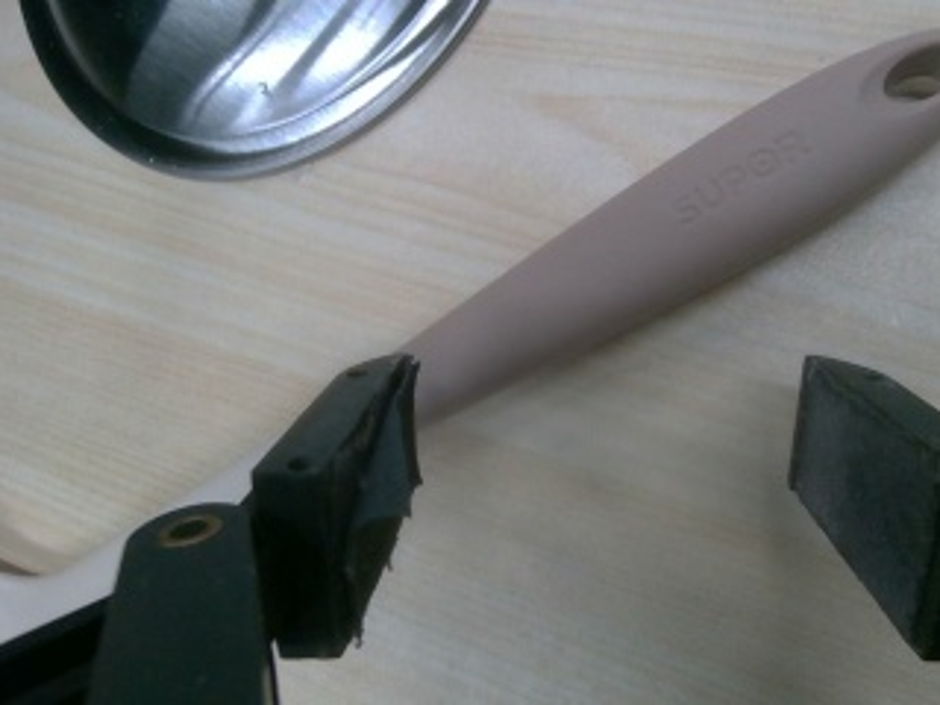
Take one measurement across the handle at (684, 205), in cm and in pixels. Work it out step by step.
Physical size ≈ 2.3 cm
Edge pixels: (661, 168), (728, 275)
Size in the image = √((728 - 661)² + (275 - 168)²) = 126 px
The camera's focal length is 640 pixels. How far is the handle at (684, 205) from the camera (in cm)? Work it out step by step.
Depth = focal length × physical size / size in the image = 640 × 2.3 / 126 = 11.7 cm
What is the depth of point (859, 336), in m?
0.118
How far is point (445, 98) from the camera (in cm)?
14.2
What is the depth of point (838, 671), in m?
0.118
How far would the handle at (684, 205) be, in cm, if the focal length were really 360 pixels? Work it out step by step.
Depth = focal length × physical size / size in the image = 360 × 2.3 / 126 = 6.6 cm
